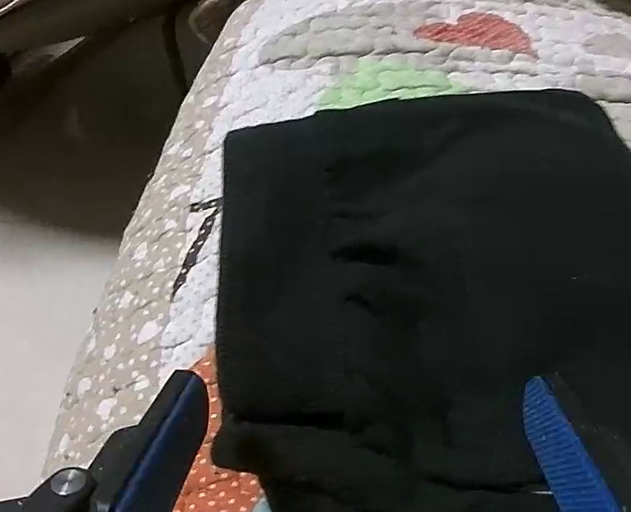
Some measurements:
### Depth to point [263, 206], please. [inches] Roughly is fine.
around 6 inches

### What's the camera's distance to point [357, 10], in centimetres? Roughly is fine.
around 38 centimetres

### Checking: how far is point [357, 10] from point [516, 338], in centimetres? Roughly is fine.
around 33 centimetres

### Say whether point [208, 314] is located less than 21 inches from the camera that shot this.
yep

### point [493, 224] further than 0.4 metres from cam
nope

